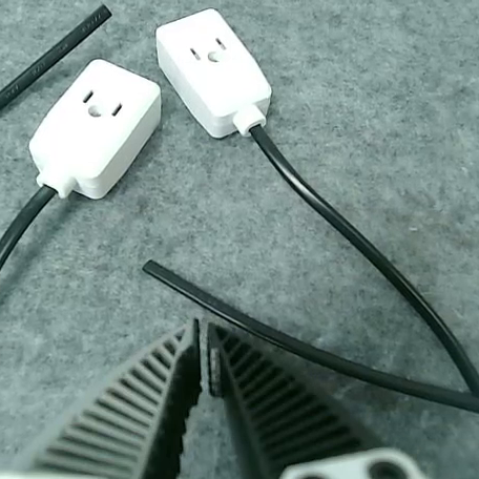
- Which way, right or left in the camera's view, would the rounded socket near column 97, row 126 move if kicked on the side turned away from the square socket near column 212, row 68?
= right
- Would a robot be mistaken if it reported that the square socket near column 212, row 68 appears left of the rounded socket near column 97, row 126 in the camera image?
= yes
